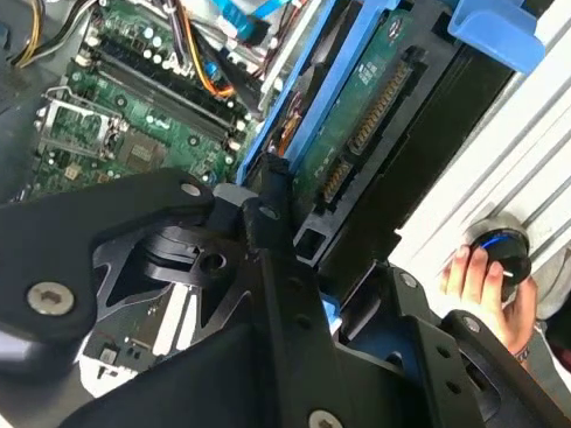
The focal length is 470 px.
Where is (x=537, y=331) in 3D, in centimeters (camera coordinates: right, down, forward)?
(54.5, 25.5, 99.1)

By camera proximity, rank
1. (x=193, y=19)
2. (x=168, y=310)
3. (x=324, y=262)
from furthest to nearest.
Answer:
(x=168, y=310) > (x=193, y=19) > (x=324, y=262)

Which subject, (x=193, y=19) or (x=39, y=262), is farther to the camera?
(x=193, y=19)

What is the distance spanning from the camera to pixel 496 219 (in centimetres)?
50.1

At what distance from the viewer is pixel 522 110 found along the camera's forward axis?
17.54 inches

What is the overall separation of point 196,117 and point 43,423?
0.391 metres

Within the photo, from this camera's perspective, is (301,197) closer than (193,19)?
Yes

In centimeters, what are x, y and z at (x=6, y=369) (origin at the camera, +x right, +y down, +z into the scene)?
(-3.8, 2.1, 6.2)

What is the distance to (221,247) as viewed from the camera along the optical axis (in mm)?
111

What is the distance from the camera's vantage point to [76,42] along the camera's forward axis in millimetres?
409

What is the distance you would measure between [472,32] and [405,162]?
0.108ft

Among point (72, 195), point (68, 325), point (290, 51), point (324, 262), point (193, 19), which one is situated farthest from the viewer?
point (193, 19)

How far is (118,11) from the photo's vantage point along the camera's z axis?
391mm

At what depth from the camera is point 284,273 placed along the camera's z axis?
9.1 cm

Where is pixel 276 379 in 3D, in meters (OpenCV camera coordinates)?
(-0.001, 0.024, 0.067)

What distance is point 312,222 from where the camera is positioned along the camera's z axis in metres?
0.125

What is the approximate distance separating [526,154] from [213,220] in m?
0.442

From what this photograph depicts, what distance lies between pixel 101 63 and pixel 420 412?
411 millimetres

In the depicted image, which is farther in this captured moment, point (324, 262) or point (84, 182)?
point (84, 182)

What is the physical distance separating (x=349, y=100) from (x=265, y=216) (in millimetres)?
43

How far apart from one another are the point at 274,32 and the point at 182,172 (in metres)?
0.262

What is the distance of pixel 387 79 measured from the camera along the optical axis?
113 millimetres

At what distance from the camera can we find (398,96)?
112 millimetres
